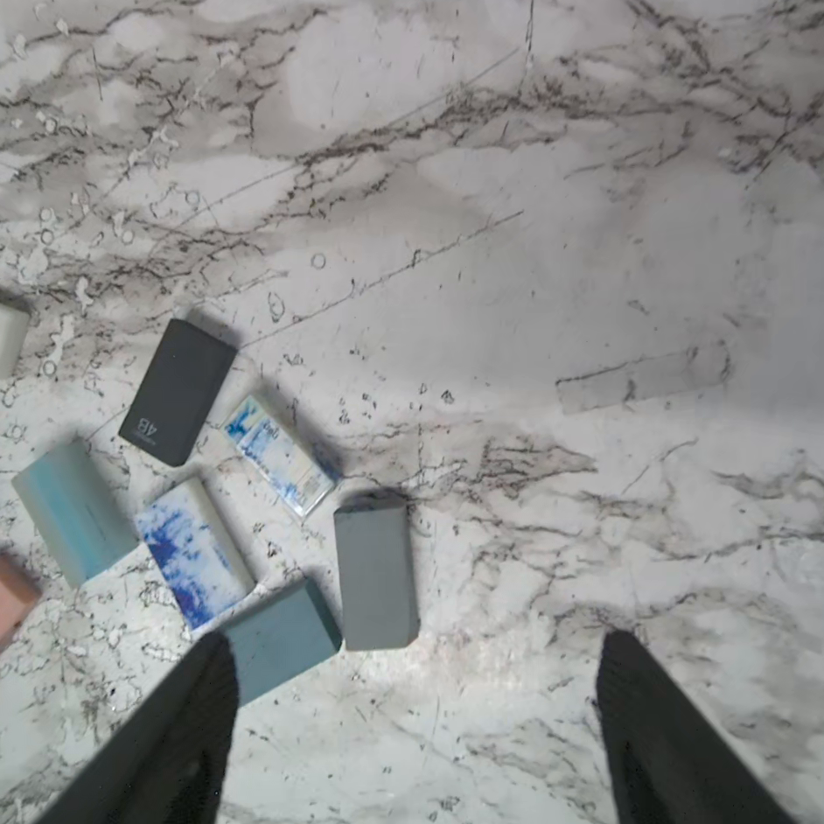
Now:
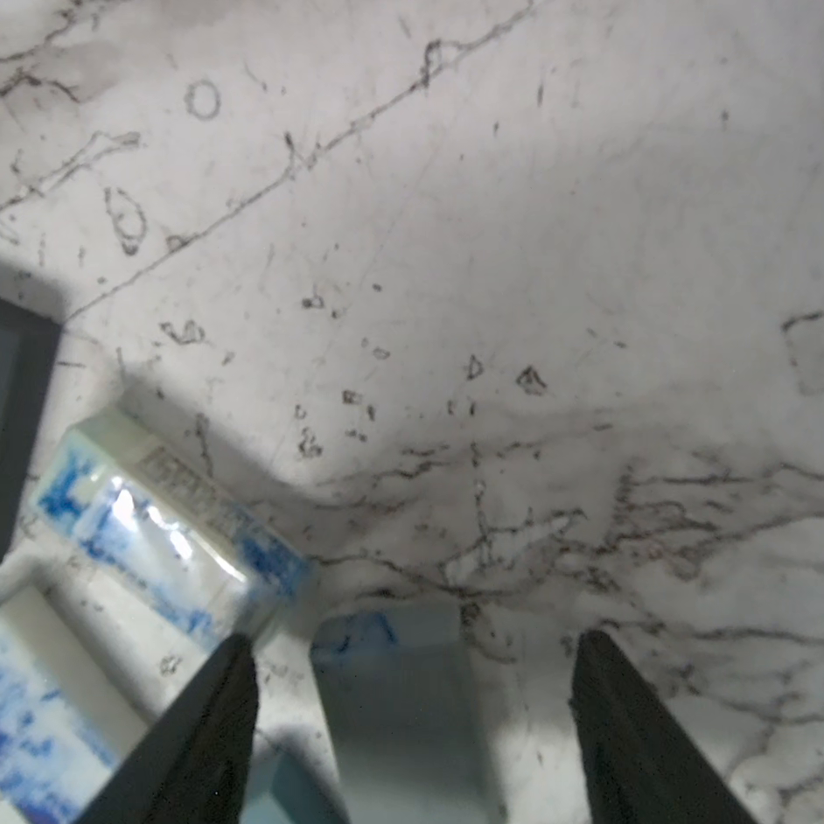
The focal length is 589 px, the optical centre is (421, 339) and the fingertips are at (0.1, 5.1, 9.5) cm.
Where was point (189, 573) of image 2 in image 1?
[291, 465]
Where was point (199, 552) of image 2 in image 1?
[298, 456]
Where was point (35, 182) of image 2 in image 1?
[237, 286]
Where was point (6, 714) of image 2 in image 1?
[179, 535]
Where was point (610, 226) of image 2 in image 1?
[484, 332]
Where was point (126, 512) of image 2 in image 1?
[267, 434]
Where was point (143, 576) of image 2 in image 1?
[268, 466]
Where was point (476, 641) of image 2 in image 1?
[412, 524]
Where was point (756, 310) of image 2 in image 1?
[545, 375]
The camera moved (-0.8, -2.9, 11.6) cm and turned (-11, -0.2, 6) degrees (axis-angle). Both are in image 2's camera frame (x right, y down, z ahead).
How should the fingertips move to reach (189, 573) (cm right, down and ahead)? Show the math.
Same point in image 1: (291, 465)
Lens distortion: small
Without the rotation = (291, 465) rotated by (11, 0.2, -6) degrees = (304, 363)
Parallax in y = 363 - 573 = -210 px
Pixels from centre = 363 - 339 = 24 px
Depth = (focal length * move down - pixels from centre * move ahead) / parallax = (589 * (-2.9) - 24 * 11.6) / (-210) = (-1708.1 - 278.4) / (-210) = -1986.5 / (-210) = 9.5 cm
Right of the camera ≈ -3.7 cm
Down from the camera ≈ 3.5 cm
Offset = (right, down, depth) - fingertips = (-3.7, 3.5, 9.5) - (0.1, 5.1, 9.5) = (-3.8, -1.6, 0.0) cm
Between the fingers? maybe
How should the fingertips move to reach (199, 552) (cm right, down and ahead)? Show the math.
Same point in image 1: (298, 456)
Lens distortion: small
Without the rotation = (298, 456) rotated by (11, 0.2, -6) degrees = (309, 353)
Parallax in y = 353 - 552 = -199 px
Pixels from centre = 353 - 339 = 14 px
Depth = (focal length * move down - pixels from centre * move ahead) / parallax = (589 * (-2.9) - 14 * 11.6) / (-199) = (-1708.1 - 162.4) / (-199) = -1870.5 / (-199) = 9.4 cm
Right of the camera ≈ -3.5 cm
Down from the camera ≈ 3.2 cm
Offset = (right, down, depth) - fingertips = (-3.5, 3.2, 9.4) - (0.1, 5.1, 9.5) = (-3.6, -1.9, -0.1) cm
Between the fingers? maybe
